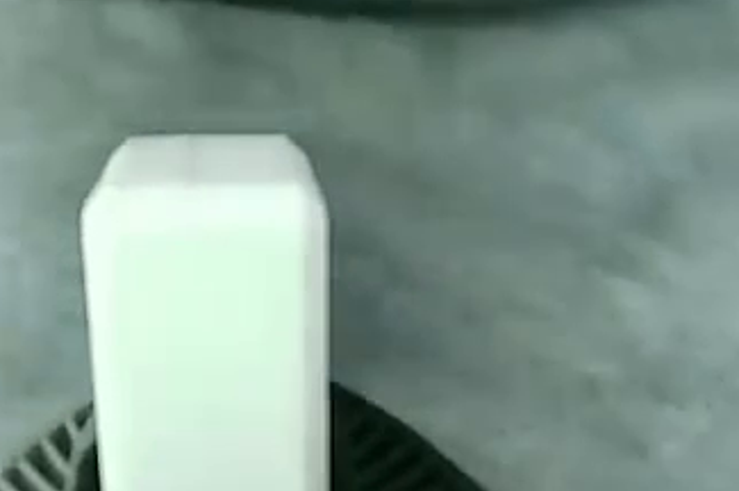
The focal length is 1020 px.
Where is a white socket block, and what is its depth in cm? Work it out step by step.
Position in the image: (201, 226)
Opposite edges: (95, 412), (325, 409)
Size in pixels = sqrt((325 - 95)^2 + (412 - 409)^2) = 230 px
True size ≈ 2.3 cm
Depth = focal length * true size / size in pixels = 1020 * 2.3 / 230 = 10.2 cm
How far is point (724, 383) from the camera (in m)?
0.132
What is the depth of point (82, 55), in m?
0.117
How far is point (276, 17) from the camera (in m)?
0.117
